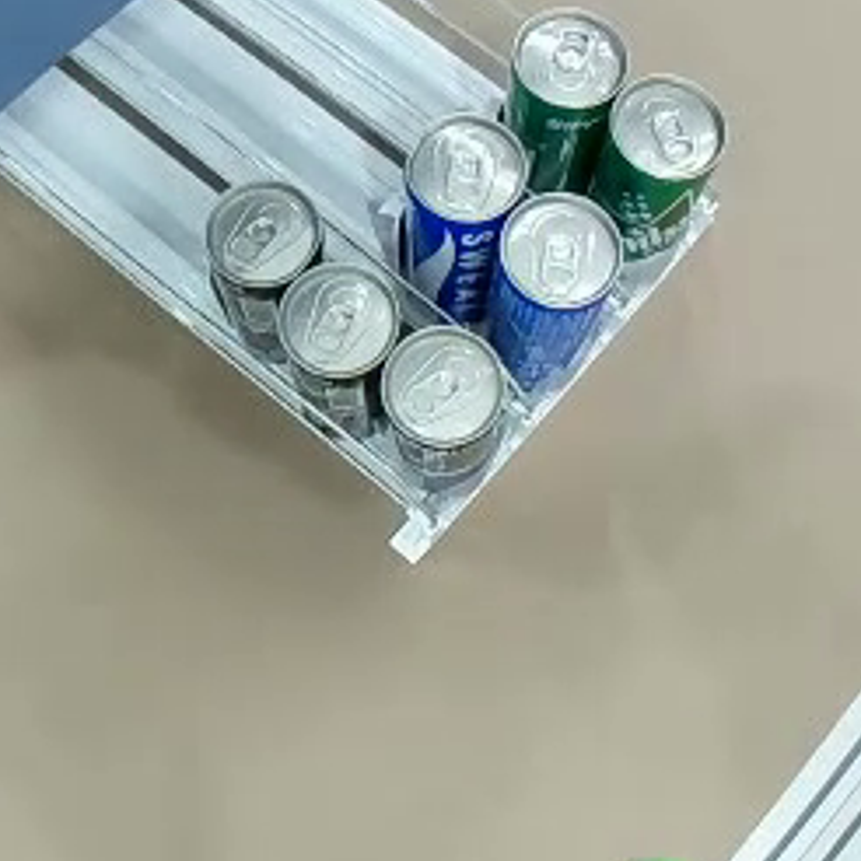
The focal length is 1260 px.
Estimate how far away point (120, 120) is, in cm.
68.3
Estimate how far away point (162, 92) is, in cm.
68.5
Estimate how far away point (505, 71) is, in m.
0.671
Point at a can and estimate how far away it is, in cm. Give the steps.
Pixel: (565, 246)
Endpoints: (500, 271), (601, 312)
Size in pixels = √((601 - 500)² + (312 - 271)²) = 109 px
Real size ≈ 4.6 cm
Depth = focal length × real size / size in pixels = 1260 × 4.6 / 109 = 53.2 cm
